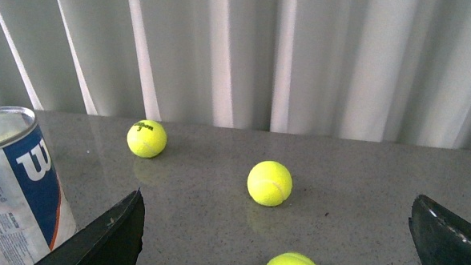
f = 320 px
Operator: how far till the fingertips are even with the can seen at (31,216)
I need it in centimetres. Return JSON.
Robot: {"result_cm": 10.6}
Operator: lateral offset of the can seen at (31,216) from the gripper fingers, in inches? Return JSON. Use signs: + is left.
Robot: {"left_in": 7.0}
